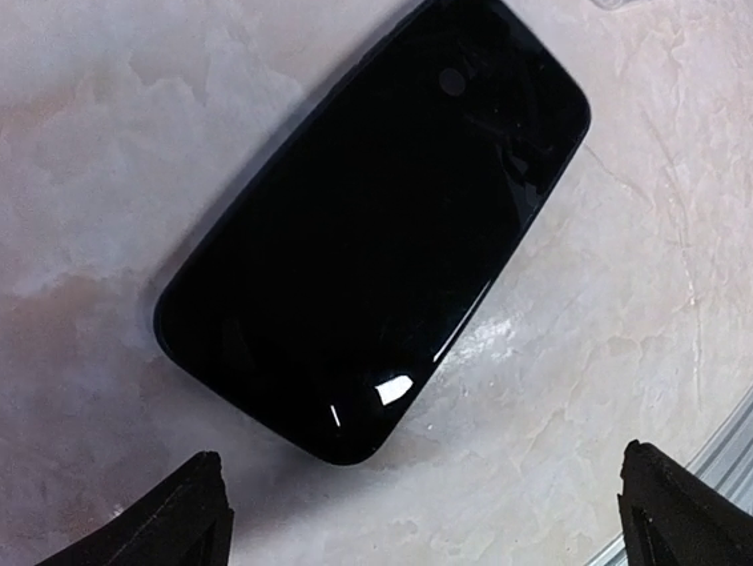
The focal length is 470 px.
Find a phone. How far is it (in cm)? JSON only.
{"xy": [326, 296], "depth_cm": 11.9}
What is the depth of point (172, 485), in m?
0.075
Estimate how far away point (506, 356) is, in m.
0.151
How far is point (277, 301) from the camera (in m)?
0.114
